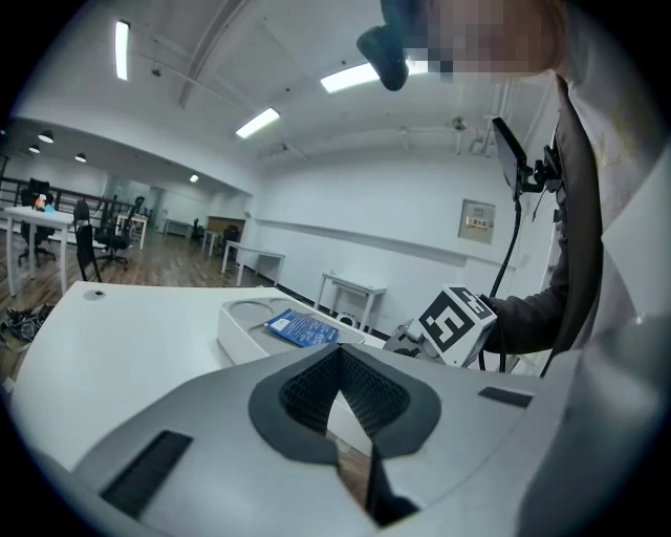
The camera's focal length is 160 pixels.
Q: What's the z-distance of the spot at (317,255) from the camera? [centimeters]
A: The depth is 289 cm.
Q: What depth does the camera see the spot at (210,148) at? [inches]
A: Around 99 in.
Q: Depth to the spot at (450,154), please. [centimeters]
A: About 179 cm.
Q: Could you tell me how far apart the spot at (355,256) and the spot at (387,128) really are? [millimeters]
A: 2061 mm or so.
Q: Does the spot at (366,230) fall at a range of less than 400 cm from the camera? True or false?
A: true
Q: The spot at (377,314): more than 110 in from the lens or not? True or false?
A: false
